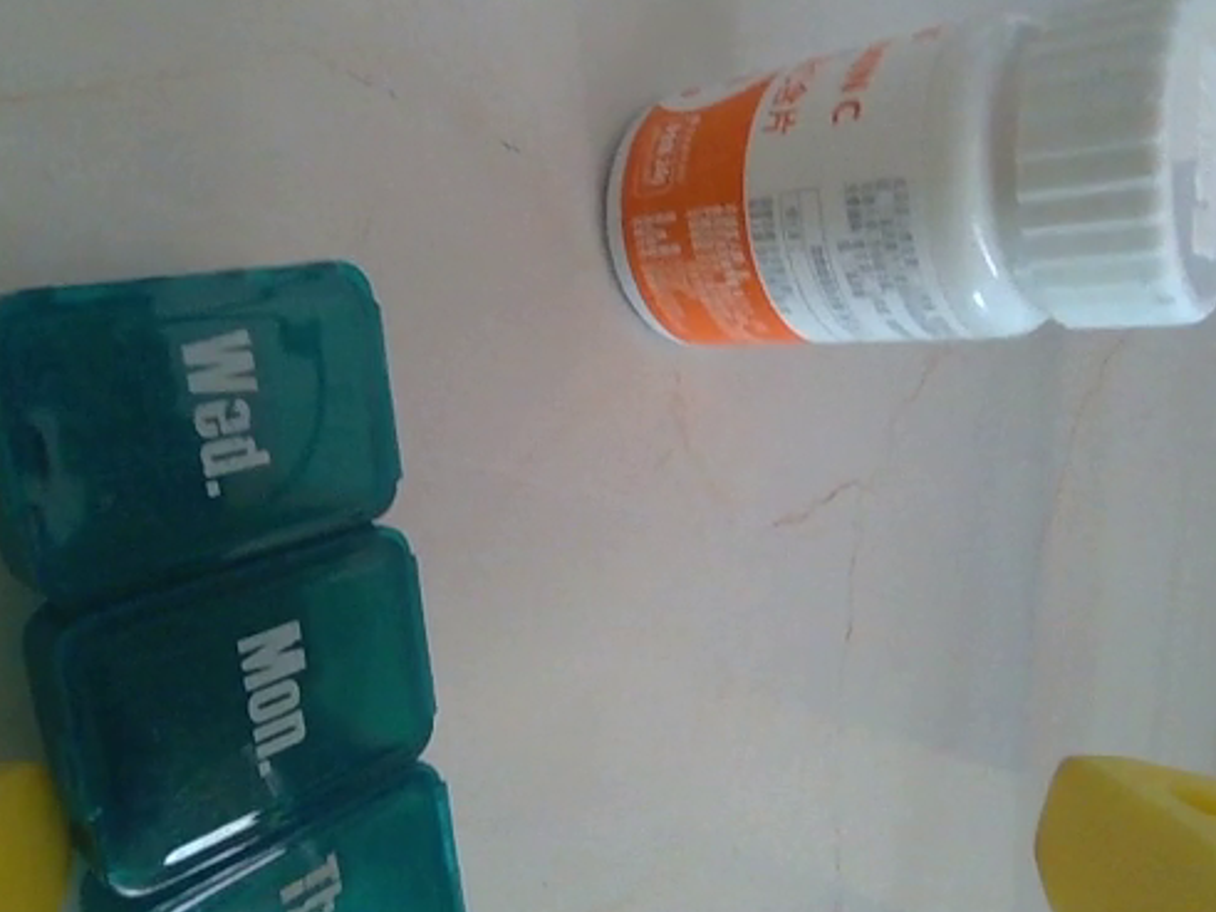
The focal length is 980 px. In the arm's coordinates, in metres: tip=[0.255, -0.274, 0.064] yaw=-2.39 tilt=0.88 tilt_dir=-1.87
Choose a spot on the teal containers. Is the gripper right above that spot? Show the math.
Teal containers: pixel (224, 675)
Spot straight below the gripper: (394, 748)
Error right in the picture ≈ -0.020 m
Error up in the picture ≈ 0.012 m
Picture right, in the arm's axes = (cos(yaw), sin(yaw)) = (cos(-2.39), sin(-2.39)) = (-0.731, -0.683)
Picture up, in the arm's axes = (-sin(yaw), cos(yaw)) = (0.683, -0.731)
Move = error right × picture right + error up × picture up = -0.020 × (-0.731, -0.683) + 0.012 × (0.683, -0.731) = (0.023, 0.005) m
New position = tip + move = (0.255, -0.274) + (0.023, 0.005) = (0.278, -0.269) m
Length of the move = √(0.023² + 0.005²) = 0.024 m
Lined up (within 0.02 m)? 0.024 ≥ 0.02, so no
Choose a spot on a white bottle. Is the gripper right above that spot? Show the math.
White bottle: pixel (905, 179)
Spot straight below the gripper: (394, 748)
Error right in the picture ≈ 0.056 m
Error up in the picture ≈ 0.066 m
Picture right, in the arm's axes = (cos(yaw), sin(yaw)) = (cos(-2.39), sin(-2.39)) = (-0.731, -0.683)
Picture up, in the arm's axes = (-sin(yaw), cos(yaw)) = (0.683, -0.731)
Move = error right × picture right + error up × picture up = 0.056 × (-0.731, -0.683) + 0.066 × (0.683, -0.731) = (0.004, -0.086) m
New position = tip + move = (0.255, -0.274) + (0.004, -0.086) = (0.259, -0.360) m
Length of the move = √(0.004² + (-0.086)²) = 0.086 m
Lined up (within 0.02 m)? 0.086 ≥ 0.02, so no
